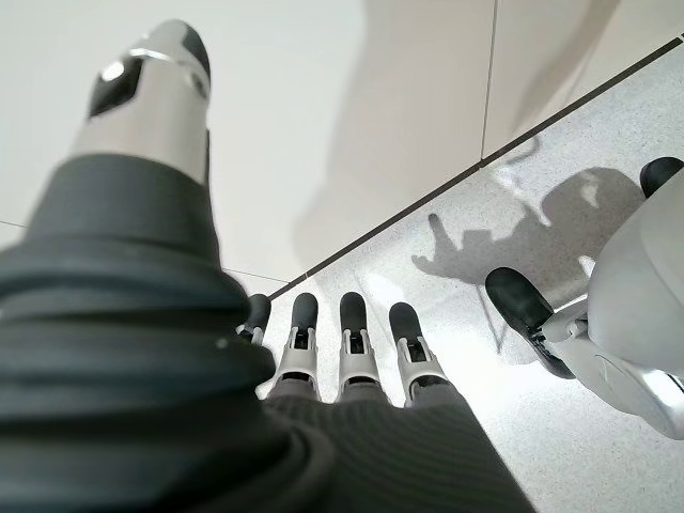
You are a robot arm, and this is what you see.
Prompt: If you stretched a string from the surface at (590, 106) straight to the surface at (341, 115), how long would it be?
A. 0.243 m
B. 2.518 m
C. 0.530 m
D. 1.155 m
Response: C.

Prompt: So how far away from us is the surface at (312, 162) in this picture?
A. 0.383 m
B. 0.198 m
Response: A.

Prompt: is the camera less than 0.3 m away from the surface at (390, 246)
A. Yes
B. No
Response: B.

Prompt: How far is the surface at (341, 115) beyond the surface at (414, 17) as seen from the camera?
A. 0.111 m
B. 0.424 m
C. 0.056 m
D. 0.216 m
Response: C.

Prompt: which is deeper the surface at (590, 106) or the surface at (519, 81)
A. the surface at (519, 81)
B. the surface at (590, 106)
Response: B.

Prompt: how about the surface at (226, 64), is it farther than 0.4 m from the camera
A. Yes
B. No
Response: B.

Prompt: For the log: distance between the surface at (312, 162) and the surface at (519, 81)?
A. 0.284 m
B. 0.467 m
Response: A.

